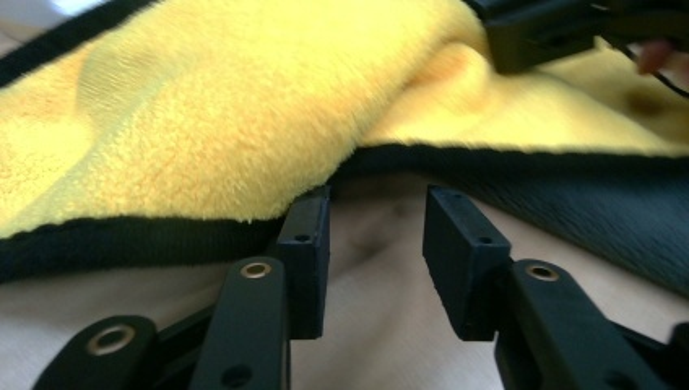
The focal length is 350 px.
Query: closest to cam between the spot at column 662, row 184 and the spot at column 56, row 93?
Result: spot at column 56, row 93
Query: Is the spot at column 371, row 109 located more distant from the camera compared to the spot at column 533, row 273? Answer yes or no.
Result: yes
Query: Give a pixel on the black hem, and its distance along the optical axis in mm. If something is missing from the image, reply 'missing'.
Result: column 122, row 236, 92 mm
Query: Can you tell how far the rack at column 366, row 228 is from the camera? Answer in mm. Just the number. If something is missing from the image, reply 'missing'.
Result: missing
